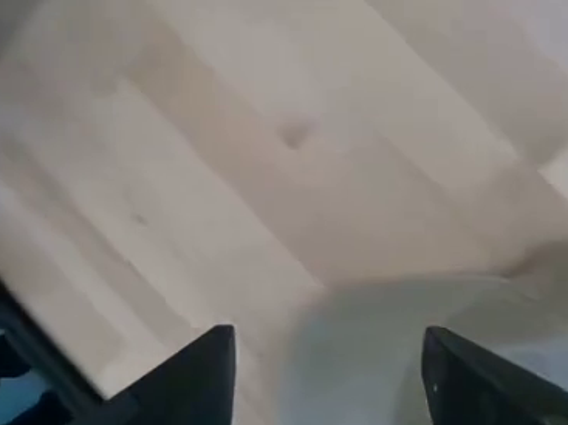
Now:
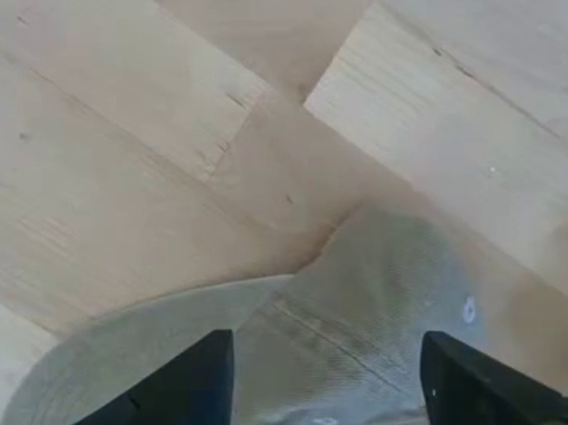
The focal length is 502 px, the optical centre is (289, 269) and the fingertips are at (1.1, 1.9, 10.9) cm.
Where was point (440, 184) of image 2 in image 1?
out of view
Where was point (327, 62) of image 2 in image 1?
[560, 148]
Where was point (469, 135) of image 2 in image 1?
out of view
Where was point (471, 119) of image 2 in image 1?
out of view
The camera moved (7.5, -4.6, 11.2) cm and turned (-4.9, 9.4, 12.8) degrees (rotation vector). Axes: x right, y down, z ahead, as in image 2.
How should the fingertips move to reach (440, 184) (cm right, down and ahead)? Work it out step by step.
Same point in image 1: out of view, so can't triangulate
Depth by eye ≈ 20.4 cm
Right of the camera = (x − centre x) × depth / focal length = (440 − 289) × 20.4 / 502 = 6.1 cm
Down from the camera = (y − centre y) × depth / focal length = (184 − 269) × 20.4 / 502 = -3.5 cm
Offset = (right, down, depth) − fingertips = (6.1, -3.5, 20.4) − (1.1, 1.9, 10.9) = (5.0, -5.4, 9.5) cm
Between the fingers? no
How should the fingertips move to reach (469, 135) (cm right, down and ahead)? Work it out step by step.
Same point in image 1: out of view, so can't triangulate
Depth by eye ≈ 19.9 cm
Right of the camera = (x − centre x) × depth / focal length = (469 − 289) × 19.9 / 502 = 7.1 cm
Down from the camera = (y − centre y) × depth / focal length = (135 − 269) × 19.9 / 502 = -5.3 cm
Offset = (right, down, depth) − fingertips = (7.1, -5.3, 19.9) − (1.1, 1.9, 10.9) = (6.0, -7.2, 9.0) cm
Between the fingers? no
